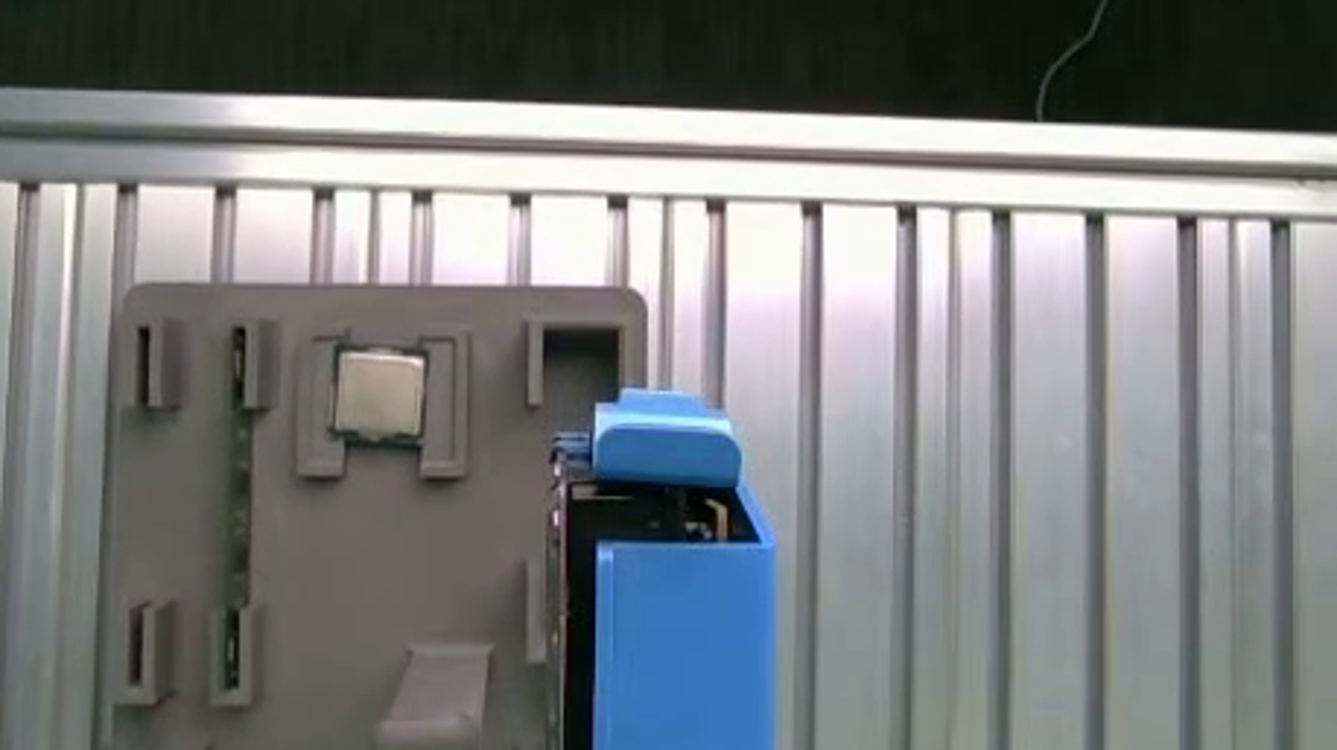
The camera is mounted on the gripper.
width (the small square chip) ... 1.3 in
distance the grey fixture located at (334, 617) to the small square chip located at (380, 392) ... 3.5 in
